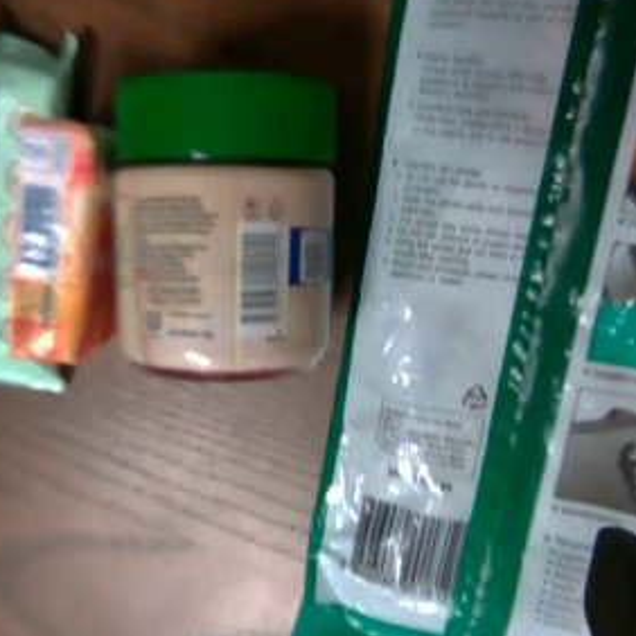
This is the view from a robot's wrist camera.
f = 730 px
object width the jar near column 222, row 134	6.3 centimeters.
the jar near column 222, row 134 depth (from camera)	19.3 centimeters.
